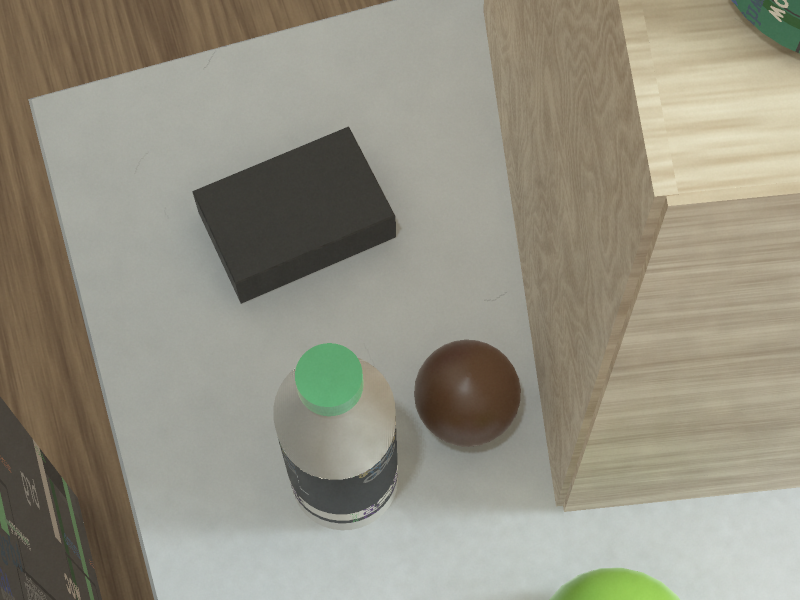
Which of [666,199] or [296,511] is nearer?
[666,199]

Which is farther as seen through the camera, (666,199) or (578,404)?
(578,404)

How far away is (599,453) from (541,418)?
11.8 cm

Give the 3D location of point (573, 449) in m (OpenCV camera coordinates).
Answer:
(0.082, 0.071, 0.736)

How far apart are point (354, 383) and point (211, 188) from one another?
0.754 feet

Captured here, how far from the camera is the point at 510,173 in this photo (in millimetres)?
889

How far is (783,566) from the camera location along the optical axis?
0.816 m

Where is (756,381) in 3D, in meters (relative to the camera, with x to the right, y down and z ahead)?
(0.151, 0.034, 0.656)

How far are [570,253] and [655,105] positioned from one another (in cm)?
18.8

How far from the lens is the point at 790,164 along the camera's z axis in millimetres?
489

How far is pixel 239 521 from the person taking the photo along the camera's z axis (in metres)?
0.828

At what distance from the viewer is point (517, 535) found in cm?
82.4

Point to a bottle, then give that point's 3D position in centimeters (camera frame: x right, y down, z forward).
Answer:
(338, 437), at (-2.8, 6.3, 70.6)

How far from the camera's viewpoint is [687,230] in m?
0.503

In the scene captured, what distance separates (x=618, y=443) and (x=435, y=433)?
0.415 ft

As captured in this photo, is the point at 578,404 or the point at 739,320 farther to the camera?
the point at 578,404

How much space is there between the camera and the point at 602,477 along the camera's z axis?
0.772 m

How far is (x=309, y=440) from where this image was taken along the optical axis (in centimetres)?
71.0
